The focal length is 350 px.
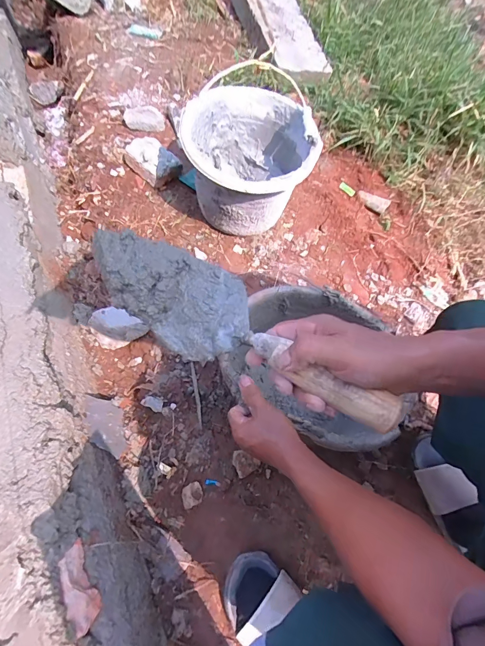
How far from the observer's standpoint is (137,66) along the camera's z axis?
1.042m

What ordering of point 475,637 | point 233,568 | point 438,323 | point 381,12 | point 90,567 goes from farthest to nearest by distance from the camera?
point 381,12 > point 438,323 > point 233,568 > point 90,567 > point 475,637

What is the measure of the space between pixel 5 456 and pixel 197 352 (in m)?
0.295

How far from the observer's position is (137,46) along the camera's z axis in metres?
1.084

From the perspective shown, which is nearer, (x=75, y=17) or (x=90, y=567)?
(x=90, y=567)

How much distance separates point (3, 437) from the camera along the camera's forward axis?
1.446 ft

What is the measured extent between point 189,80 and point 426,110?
2.147ft

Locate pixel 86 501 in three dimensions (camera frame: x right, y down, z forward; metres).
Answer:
(-0.210, 0.240, 0.478)

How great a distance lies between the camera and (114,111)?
0.923 meters

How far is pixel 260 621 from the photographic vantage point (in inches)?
19.56

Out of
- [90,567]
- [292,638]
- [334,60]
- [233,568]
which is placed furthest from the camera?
[334,60]

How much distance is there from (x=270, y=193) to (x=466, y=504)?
620 mm

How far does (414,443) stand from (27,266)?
0.747m

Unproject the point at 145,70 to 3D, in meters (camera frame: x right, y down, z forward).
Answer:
(-0.282, -0.735, 1.031)

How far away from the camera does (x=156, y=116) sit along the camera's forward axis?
2.899ft

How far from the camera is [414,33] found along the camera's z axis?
3.800 ft

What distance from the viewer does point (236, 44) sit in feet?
3.755

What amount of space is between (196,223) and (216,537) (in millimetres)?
604

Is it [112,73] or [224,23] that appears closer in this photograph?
[112,73]

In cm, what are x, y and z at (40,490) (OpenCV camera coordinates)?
(-23.3, 19.2, 40.8)

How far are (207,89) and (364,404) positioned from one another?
651 millimetres

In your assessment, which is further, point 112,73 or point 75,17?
point 75,17

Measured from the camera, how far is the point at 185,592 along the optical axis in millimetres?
543
